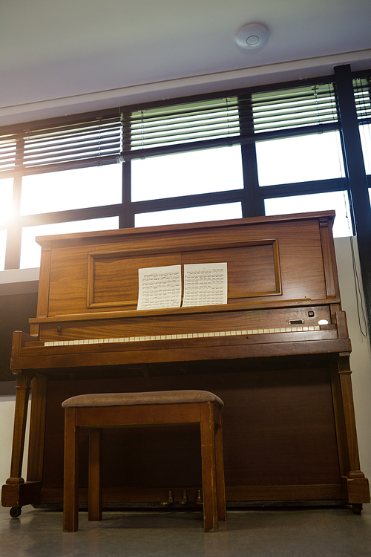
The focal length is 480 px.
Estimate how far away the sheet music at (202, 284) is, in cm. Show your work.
Edge pixels: (183, 284), (227, 284)
Physical size ≈ 23.6 cm
Size in pixels = 227 - 183 = 44 px
Depth = focal length * physical size / size in pixels = 480 * 23.6 / 44 = 257.5 cm
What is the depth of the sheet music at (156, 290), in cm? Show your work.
Edge pixels: (159, 266), (159, 308)
Physical size ≈ 23.2 cm
Size in pixels = 308 - 266 = 42 px
Depth = focal length * physical size / size in pixels = 480 * 23.2 / 42 = 265.1 cm
